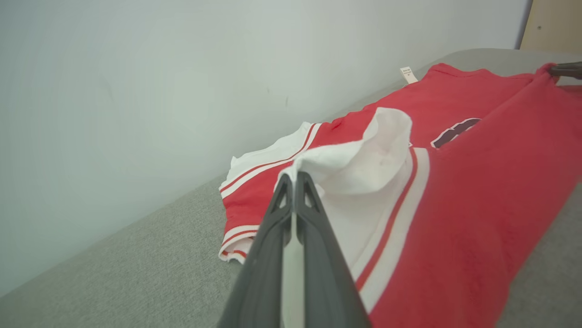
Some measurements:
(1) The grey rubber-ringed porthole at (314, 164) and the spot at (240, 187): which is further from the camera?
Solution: No grey rubber-ringed porthole in view
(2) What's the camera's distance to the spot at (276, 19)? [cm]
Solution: Approximately 39.0 cm
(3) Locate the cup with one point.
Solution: No cup visible
